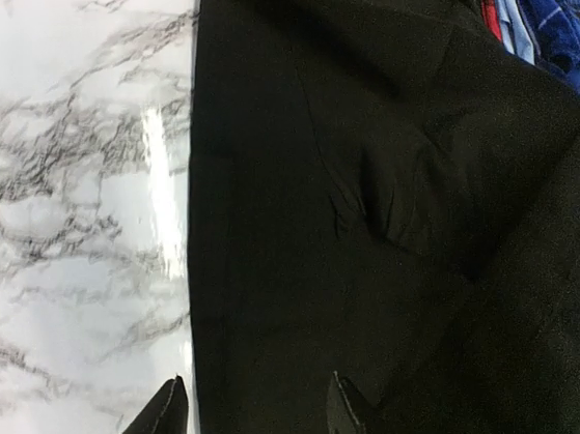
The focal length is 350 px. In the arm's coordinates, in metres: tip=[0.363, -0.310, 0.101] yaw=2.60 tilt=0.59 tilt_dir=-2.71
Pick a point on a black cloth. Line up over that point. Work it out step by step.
Black cloth: pixel (376, 147)
Going straight down, the gripper lands at: (199, 324)
Error right in the image ≈ 0.114 m
Error up in the image ≈ 0.100 m
Image right, in the arm's axes = (cos(yaw), sin(yaw)) = (cos(2.60), sin(2.60)) = (-0.857, 0.516)
Image up, in the arm's axes = (-sin(yaw), cos(yaw)) = (-0.516, -0.857)
Move = error right × image right + error up × image up = 0.114 × (-0.857, 0.516) + 0.100 × (-0.516, -0.857) = (-0.149, -0.027) m
Target = tip + move = (0.363, -0.310) + (-0.149, -0.027) = (0.214, -0.337) m
Distance to move = √((-0.149)² + (-0.027)²) = 0.151 m
Lined up before the move (within 0.02 m)? 0.151 ≥ 0.02, so no
